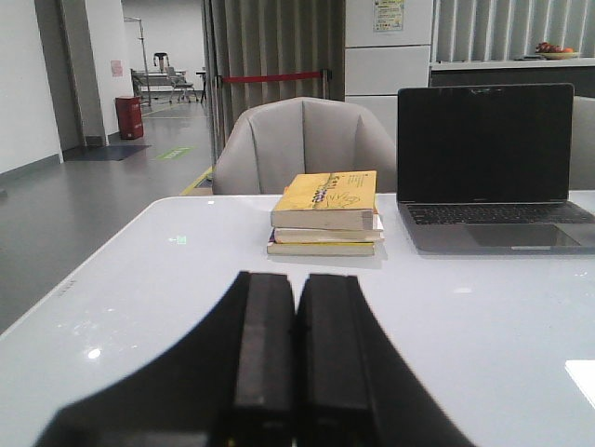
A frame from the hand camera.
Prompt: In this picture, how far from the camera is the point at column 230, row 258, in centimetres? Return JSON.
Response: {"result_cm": 64.9}

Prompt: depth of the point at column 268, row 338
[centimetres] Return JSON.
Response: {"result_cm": 8.9}

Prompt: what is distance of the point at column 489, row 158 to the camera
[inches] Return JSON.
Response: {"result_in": 31.7}

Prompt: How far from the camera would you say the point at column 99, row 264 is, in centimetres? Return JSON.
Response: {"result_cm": 64.1}

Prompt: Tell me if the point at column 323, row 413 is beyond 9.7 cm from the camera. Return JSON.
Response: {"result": false}

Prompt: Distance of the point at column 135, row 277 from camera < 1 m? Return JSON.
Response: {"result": true}

